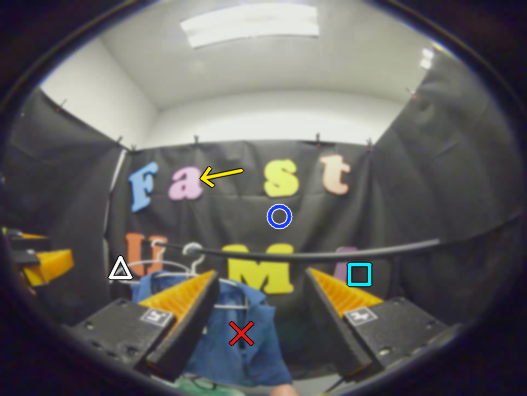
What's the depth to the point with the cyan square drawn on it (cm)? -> Roughly 74.6 centimetres.
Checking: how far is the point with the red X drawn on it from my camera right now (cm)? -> Roughly 31.3 centimetres.
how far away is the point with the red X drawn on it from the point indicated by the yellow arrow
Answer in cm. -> Roughly 86.9 centimetres.
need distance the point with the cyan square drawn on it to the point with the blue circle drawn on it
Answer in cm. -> Roughly 57.0 centimetres.
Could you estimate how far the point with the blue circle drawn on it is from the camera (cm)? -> Roughly 87.3 centimetres.
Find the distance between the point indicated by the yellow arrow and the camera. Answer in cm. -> Roughly 95.1 centimetres.
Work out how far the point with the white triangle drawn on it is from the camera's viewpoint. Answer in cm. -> Roughly 64.1 centimetres.
